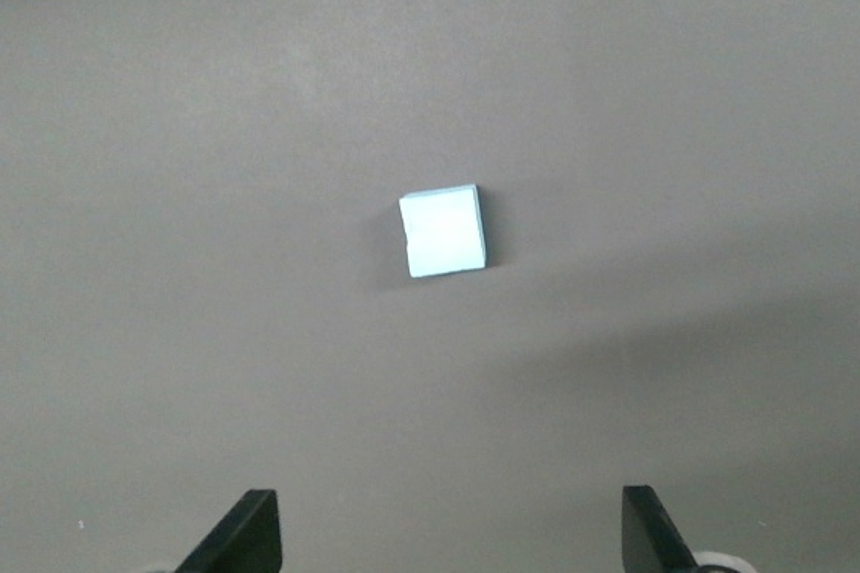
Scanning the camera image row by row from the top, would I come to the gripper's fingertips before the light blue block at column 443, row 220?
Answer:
no
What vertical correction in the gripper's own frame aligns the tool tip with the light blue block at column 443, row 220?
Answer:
3.9 in up
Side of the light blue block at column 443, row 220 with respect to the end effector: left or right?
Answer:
left
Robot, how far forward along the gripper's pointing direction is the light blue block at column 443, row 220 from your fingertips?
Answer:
approximately 11.6 in
